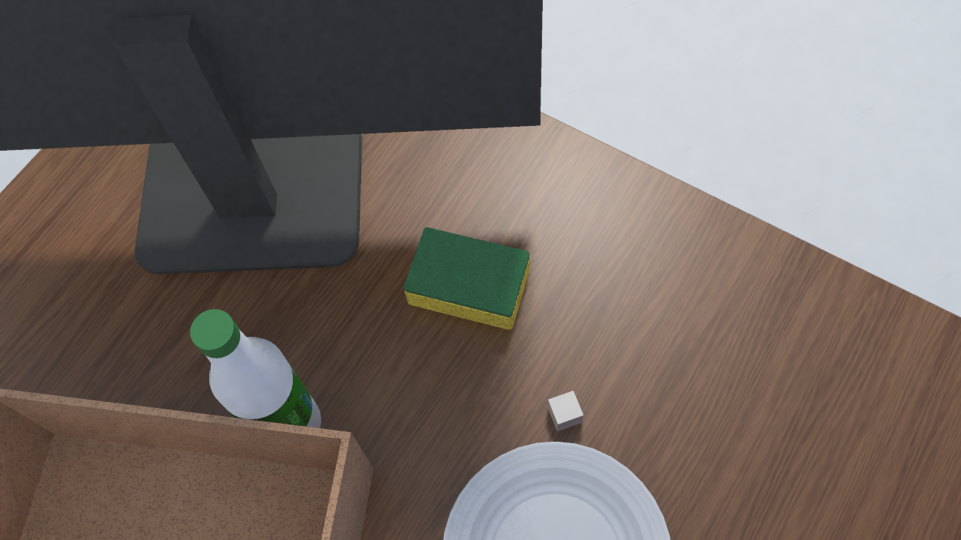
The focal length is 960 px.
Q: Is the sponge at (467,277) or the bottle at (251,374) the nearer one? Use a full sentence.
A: In this photo, of the sponge at (467,277) and the bottle at (251,374), the one closer to the camera is the bottle.
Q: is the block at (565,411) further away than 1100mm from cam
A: no
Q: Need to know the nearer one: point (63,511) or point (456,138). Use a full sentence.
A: Of point (63,511) and point (456,138), nearest the camera position is point (63,511).
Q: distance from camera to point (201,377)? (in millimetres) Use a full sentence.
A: Point (201,377) has a depth from the camera of 890mm.
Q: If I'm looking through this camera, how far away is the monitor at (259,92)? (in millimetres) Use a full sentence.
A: The monitor at (259,92) lies at roughly 806mm from the camera.
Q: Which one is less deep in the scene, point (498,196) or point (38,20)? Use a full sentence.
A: In the depth comparison of point (498,196) and point (38,20), the closer one is point (38,20).
